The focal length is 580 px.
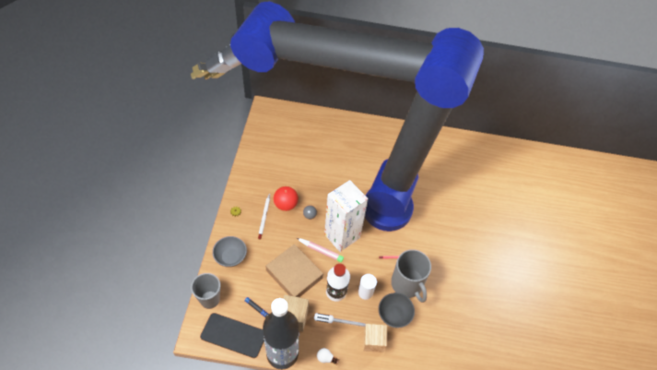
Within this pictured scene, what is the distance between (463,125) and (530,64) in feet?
1.023

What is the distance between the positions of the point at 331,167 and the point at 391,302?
1.458 feet

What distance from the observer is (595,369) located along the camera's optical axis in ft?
4.599

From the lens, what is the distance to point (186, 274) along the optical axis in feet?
7.686

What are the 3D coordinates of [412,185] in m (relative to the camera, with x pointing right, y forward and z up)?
(0.219, 1.508, 0.000)

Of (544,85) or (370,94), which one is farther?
(370,94)

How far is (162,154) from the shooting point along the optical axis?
104.65 inches

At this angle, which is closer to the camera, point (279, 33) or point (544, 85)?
point (279, 33)

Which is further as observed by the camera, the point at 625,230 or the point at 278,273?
the point at 625,230

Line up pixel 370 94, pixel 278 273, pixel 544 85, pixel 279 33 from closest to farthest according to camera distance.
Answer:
pixel 279 33 < pixel 278 273 < pixel 544 85 < pixel 370 94

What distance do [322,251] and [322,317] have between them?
184mm

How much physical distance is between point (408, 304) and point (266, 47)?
2.327 feet

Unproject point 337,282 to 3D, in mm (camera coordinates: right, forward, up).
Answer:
(22, 1391, -233)

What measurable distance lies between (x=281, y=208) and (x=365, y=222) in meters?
0.233

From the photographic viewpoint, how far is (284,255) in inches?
59.14

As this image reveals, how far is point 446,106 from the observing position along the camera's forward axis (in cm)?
114.0

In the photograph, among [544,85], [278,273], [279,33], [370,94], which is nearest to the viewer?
[279,33]

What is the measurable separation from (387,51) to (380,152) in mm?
611

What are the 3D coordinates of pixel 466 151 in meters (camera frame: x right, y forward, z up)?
(0.421, 1.756, 0.101)

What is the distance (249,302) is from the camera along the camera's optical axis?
1.448 m

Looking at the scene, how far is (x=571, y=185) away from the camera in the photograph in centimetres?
170.6

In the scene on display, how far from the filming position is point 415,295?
1481 mm

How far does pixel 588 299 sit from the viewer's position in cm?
150.4
